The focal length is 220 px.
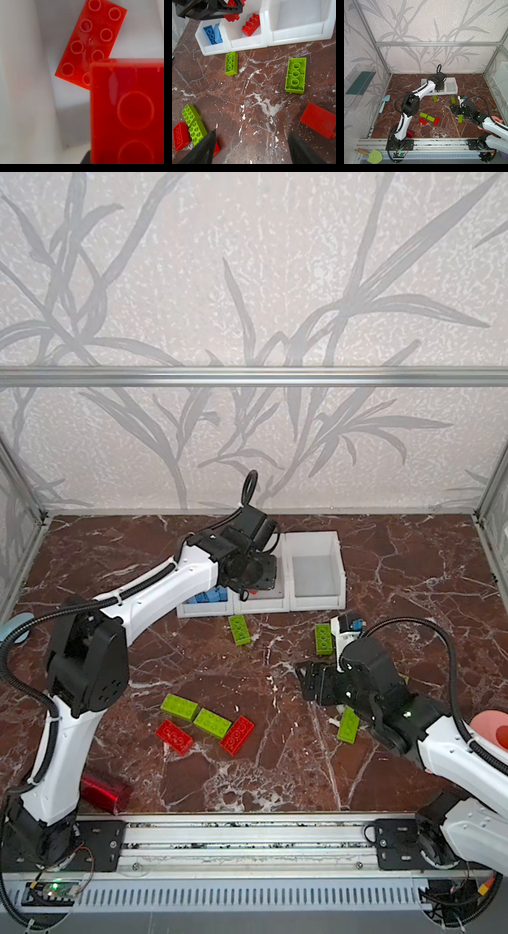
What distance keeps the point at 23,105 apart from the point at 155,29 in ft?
0.374

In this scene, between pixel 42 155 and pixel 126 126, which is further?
pixel 42 155

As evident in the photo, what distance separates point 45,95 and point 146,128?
107 millimetres

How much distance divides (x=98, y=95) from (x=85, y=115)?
0.114 m

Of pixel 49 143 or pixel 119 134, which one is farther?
pixel 49 143

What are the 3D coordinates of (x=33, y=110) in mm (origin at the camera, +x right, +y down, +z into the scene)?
(-26, 14, 148)

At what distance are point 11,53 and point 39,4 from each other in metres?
0.071

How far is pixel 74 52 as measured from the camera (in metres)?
0.165

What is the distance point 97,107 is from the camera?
0.078 metres

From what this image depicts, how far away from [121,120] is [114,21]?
0.101m

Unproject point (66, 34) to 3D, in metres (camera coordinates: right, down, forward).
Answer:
(-0.012, -0.037, 0.186)

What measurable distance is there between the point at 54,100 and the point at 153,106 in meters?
0.125

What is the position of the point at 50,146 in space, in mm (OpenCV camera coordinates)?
(-18, 38, 167)

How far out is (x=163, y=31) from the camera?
17.7cm

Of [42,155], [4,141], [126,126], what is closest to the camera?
[126,126]

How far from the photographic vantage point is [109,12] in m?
0.160

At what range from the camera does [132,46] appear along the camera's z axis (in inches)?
7.19

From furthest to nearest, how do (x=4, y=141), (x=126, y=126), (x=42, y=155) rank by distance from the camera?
1. (x=42, y=155)
2. (x=4, y=141)
3. (x=126, y=126)

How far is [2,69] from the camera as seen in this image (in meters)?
0.118

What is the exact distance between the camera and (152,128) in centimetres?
7.4

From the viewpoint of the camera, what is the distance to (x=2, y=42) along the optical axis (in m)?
0.120

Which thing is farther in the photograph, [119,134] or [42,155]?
[42,155]

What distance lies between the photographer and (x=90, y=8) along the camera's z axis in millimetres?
161
